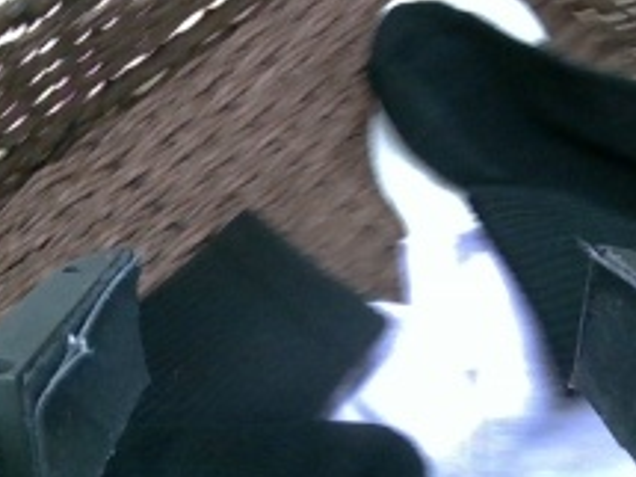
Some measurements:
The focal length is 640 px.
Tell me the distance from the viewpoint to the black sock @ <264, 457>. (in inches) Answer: Roughly 7.4 in.
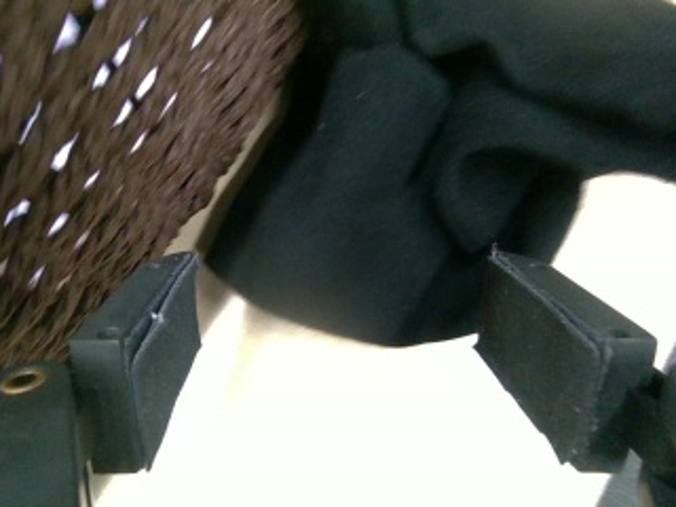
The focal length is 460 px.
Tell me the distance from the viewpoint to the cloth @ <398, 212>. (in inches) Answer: Roughly 5.7 in.
